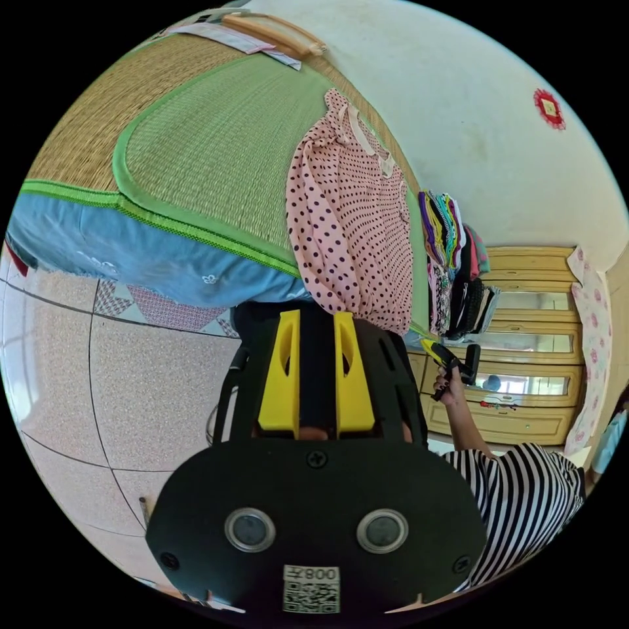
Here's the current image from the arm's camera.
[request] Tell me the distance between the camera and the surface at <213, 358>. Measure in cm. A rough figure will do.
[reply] 83 centimeters
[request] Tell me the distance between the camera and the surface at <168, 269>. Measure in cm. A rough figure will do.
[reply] 22 centimeters
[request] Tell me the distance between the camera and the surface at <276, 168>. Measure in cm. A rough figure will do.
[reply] 25 centimeters
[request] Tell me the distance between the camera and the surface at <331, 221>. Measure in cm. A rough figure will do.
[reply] 30 centimeters
